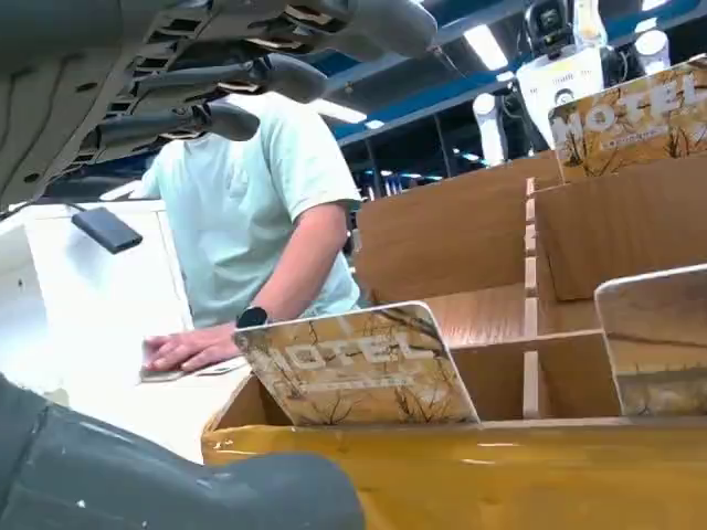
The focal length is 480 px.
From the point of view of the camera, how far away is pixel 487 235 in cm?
25.9

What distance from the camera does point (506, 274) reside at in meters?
0.259

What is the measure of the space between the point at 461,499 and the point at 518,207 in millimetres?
171

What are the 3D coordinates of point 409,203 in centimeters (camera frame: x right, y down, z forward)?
(3.0, -3.4, 27.1)

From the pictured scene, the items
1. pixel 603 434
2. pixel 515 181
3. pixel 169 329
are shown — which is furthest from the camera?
pixel 169 329

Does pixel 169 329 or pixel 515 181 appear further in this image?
pixel 169 329

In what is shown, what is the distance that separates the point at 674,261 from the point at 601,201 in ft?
0.121

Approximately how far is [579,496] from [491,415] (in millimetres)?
40

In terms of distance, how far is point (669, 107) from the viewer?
196 millimetres

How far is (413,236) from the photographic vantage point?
0.272 metres

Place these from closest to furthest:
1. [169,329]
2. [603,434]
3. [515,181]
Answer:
[603,434] < [515,181] < [169,329]

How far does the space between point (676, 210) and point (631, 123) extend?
0.040 metres

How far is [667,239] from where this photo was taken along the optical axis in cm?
20.8

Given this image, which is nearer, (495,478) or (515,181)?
(495,478)

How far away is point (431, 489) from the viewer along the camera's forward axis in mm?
119

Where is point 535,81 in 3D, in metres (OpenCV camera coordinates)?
(0.740, -0.756, 2.043)

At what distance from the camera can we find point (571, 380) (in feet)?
0.442

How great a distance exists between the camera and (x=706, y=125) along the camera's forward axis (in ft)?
0.647

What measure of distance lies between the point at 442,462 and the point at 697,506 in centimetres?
4.9

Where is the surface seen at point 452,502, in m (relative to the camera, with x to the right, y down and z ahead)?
(0.024, 0.058, 0.118)

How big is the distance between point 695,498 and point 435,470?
0.166 ft

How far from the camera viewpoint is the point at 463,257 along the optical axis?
0.265 metres

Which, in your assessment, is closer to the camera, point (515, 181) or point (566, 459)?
point (566, 459)
